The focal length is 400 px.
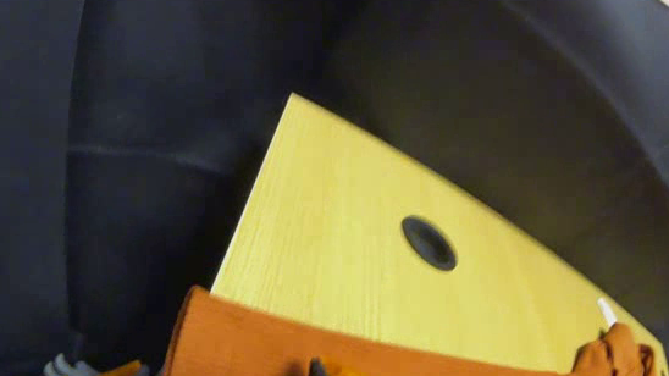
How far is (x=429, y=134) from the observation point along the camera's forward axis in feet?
1.227

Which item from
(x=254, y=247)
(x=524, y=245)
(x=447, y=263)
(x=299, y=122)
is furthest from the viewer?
(x=524, y=245)

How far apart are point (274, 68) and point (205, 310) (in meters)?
0.285

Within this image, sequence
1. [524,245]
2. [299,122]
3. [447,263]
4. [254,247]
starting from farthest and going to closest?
1. [524,245]
2. [299,122]
3. [447,263]
4. [254,247]

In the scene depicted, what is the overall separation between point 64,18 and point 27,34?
3.3cm

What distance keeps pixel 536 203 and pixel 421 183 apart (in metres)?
0.160

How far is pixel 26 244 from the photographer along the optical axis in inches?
12.47

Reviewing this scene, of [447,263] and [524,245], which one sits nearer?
[447,263]

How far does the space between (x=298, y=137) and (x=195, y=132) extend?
0.137 metres

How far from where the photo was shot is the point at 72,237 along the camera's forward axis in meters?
0.386

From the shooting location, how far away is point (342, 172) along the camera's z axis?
11.24 inches

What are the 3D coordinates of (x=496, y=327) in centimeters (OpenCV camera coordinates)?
(11.8, 10.5, 24.1)

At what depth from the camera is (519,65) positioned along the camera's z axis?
30.5 centimetres

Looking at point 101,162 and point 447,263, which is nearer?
point 447,263

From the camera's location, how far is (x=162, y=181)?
1.272 ft

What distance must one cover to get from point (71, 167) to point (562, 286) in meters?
0.558

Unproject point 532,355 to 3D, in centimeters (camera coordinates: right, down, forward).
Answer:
(15.8, 13.4, 24.3)

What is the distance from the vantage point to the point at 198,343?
0.111m

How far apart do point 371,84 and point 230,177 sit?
0.191 meters

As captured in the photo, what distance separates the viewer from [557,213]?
407 millimetres

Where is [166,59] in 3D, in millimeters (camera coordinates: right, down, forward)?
(-141, -132, 304)

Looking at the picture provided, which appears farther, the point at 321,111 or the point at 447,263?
the point at 321,111

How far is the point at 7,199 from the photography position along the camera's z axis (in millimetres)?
271
